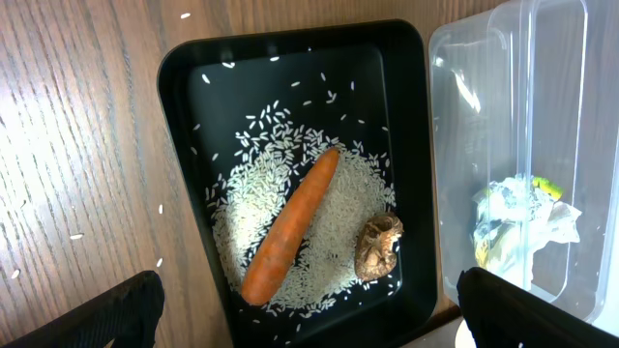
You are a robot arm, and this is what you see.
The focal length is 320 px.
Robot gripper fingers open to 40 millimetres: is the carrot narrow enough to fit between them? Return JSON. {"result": true}
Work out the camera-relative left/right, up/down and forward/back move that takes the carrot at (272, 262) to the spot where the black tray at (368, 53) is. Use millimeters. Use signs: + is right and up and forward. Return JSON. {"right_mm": 76, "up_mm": 164, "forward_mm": 27}
